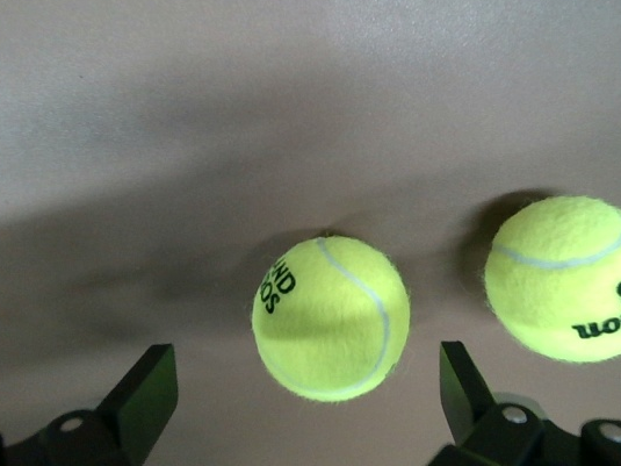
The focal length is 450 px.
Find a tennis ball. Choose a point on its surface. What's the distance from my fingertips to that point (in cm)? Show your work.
Where the fingertips would meet: pixel (308, 352), depth: about 16.4 cm
Tennis ball: pixel (331, 306), depth: about 16.4 cm
Ahead = object depth - fingertip depth = 16.4 - 16.4 = 0.0 cm
Right of the fingertips: about 0.8 cm
Down from the fingertips: about -1.7 cm
Straight-line distance = sqrt(ahead^2 + right^2 + down^2) = sqrt(0.0^2 + 0.8^2 + (-1.7)^2) = 1.9 cm
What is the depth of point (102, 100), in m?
0.199
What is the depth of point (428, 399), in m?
0.242
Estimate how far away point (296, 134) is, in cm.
20.2
